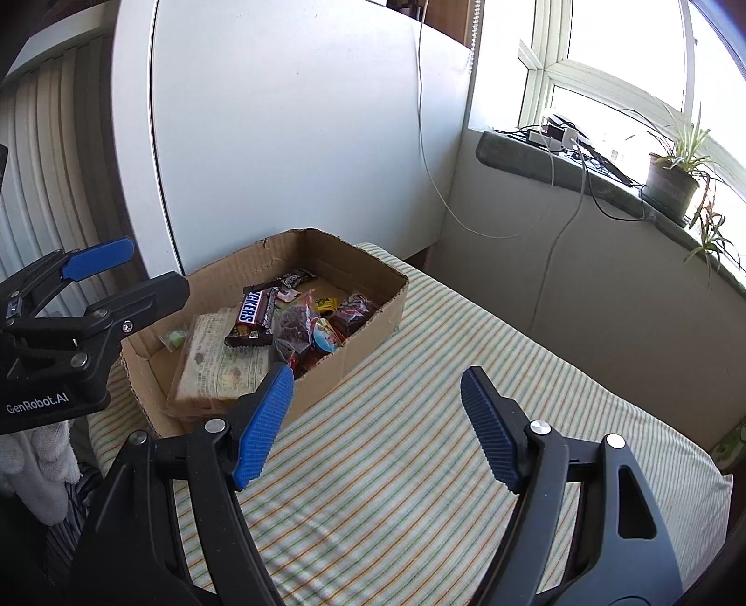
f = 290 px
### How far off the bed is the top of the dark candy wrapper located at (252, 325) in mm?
About 60mm

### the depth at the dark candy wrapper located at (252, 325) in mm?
About 213mm

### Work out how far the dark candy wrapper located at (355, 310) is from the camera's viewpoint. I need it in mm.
About 266mm

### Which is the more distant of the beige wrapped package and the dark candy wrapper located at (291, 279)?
The dark candy wrapper

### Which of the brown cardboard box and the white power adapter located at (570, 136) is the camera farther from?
The white power adapter

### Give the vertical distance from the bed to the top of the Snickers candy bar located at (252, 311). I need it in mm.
About 60mm

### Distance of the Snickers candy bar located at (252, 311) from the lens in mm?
About 222mm

